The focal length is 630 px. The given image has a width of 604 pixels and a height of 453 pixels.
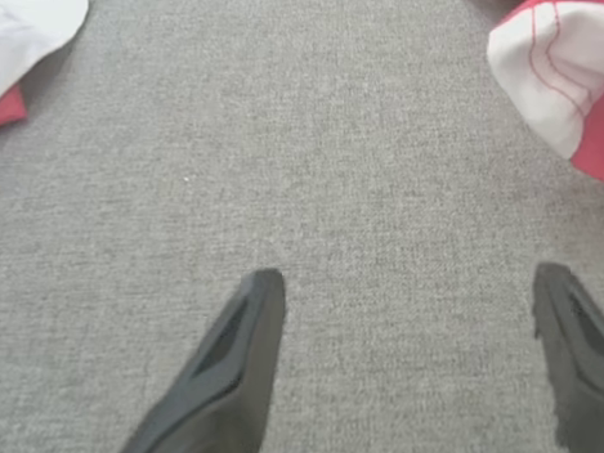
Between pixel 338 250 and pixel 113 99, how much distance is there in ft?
0.345

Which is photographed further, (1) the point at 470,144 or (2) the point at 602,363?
(1) the point at 470,144

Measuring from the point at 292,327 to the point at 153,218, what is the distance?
0.182ft

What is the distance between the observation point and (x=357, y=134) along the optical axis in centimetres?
20.0

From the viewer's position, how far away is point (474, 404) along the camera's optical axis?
138 mm

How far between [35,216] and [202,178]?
47 mm

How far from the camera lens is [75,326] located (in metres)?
0.165

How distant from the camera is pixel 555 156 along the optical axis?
0.183 metres

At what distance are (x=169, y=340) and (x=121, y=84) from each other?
112mm

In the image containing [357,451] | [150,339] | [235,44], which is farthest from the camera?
[235,44]

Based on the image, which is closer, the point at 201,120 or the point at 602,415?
the point at 602,415

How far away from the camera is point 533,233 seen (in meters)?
0.165

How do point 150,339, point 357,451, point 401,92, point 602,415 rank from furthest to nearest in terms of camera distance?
point 401,92
point 150,339
point 357,451
point 602,415

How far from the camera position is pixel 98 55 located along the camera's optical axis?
250 mm

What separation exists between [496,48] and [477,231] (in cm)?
4.9

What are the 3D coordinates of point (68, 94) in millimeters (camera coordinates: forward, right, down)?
(233, -79, -46)

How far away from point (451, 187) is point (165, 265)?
0.082 m

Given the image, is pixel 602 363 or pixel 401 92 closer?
pixel 602 363

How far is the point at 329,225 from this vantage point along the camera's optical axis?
0.176m

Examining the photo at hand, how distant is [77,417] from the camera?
0.150 metres

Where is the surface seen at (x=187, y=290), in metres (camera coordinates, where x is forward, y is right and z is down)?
(0.168, -0.029, 0.016)

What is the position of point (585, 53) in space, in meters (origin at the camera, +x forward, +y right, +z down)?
(0.142, 0.067, -0.041)

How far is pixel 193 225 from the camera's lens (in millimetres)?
182
